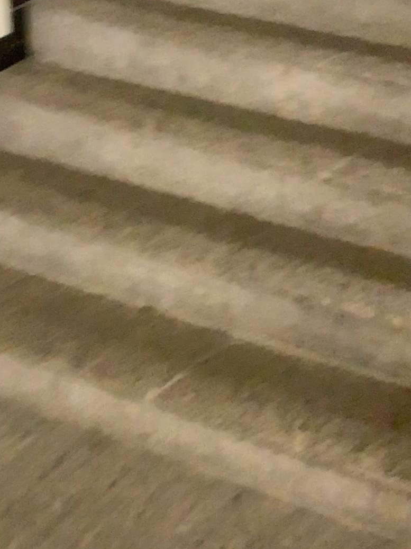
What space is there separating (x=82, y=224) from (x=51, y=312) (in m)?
0.23

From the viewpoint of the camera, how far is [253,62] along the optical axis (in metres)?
2.31

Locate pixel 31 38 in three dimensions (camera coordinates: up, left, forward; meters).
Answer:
(0.71, 0.52, 2.48)

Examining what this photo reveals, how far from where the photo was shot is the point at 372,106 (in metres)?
2.20

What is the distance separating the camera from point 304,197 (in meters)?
2.09

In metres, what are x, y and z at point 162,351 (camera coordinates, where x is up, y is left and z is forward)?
(-0.18, 0.10, 1.92)

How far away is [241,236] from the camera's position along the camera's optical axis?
209cm

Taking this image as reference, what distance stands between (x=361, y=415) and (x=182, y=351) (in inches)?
16.7

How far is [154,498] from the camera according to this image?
176 centimetres

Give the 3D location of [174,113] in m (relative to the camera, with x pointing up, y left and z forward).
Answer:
(0.44, 0.09, 2.30)

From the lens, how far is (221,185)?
2.14 metres

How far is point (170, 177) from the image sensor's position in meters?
2.19

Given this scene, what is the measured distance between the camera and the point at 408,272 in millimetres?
2021

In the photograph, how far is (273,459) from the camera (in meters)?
1.75

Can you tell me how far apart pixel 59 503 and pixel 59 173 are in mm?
922
